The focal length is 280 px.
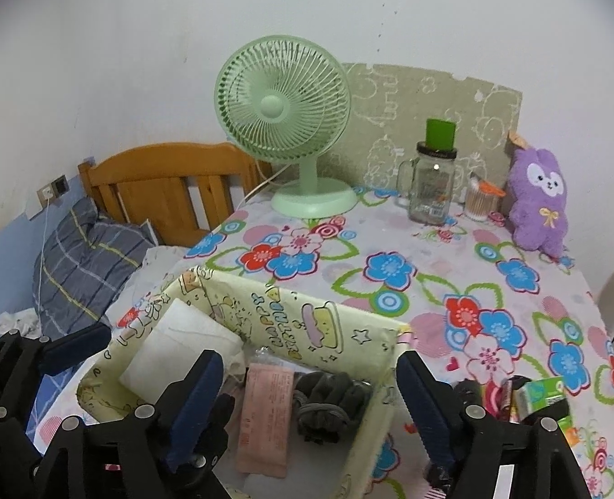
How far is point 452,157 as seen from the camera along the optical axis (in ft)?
1.314

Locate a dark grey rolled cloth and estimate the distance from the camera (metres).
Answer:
(329, 402), 0.180 metres

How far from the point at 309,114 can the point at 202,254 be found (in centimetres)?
27.5

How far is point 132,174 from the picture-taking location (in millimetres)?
821

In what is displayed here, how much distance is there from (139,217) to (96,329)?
3.187 feet

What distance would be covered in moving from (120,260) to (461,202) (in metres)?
0.965

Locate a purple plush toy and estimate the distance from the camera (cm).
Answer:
(538, 207), 37.2 cm

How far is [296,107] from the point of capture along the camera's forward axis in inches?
14.33

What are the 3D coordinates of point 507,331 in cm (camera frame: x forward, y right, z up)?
(26.3, 24.2, -9.1)

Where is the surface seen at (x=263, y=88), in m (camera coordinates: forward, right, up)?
(0.354, -0.062, 0.235)

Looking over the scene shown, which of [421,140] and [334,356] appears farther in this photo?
[421,140]

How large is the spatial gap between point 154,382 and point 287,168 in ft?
1.925

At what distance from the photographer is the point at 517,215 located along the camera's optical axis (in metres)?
0.407

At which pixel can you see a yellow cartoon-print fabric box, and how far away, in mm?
(311, 329), 207 mm

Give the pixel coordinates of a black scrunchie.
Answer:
[552, 411]

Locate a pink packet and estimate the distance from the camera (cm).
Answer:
(266,425), 18.0 cm

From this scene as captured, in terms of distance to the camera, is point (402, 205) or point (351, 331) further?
point (402, 205)

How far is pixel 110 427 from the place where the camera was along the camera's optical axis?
5.6 cm

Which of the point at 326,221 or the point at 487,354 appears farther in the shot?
the point at 326,221

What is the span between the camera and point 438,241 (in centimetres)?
42.7

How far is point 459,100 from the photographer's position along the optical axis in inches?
17.48

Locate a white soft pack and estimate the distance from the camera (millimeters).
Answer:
(184, 348), 188 millimeters

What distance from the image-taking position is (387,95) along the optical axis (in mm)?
498
